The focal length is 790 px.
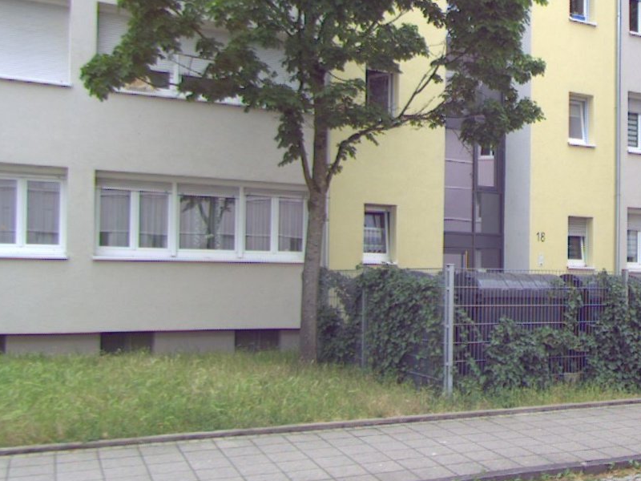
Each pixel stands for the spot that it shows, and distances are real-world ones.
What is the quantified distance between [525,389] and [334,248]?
757cm

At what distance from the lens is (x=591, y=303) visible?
936 centimetres

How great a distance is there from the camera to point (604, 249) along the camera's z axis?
17694 millimetres

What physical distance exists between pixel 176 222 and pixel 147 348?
3.71 meters

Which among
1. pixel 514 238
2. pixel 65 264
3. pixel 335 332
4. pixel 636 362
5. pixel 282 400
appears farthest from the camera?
pixel 514 238

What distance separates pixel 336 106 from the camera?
410 inches

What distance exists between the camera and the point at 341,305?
1345 cm

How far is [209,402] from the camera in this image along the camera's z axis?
7.80m

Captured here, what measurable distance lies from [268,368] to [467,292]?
8.92ft

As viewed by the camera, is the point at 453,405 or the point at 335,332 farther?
the point at 335,332

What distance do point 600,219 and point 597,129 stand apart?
203 cm

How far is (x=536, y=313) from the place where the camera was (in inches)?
355

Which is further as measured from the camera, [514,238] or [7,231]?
[514,238]

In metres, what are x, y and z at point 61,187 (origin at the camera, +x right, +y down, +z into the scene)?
(-4.14, -0.83, 14.42)

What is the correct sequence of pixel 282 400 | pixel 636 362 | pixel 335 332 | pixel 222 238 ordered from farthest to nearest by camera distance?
1. pixel 222 238
2. pixel 335 332
3. pixel 636 362
4. pixel 282 400

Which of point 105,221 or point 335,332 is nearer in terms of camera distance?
point 335,332

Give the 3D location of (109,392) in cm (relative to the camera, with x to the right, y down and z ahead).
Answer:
(-196, 141, 818)

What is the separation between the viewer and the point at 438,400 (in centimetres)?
827

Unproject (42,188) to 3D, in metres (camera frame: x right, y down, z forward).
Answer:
(-4.54, -0.81, 14.78)

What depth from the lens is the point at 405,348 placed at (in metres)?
9.71

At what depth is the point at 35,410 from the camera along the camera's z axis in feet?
23.9

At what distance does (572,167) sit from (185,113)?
27.6 ft

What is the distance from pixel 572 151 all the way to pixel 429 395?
35.0 ft
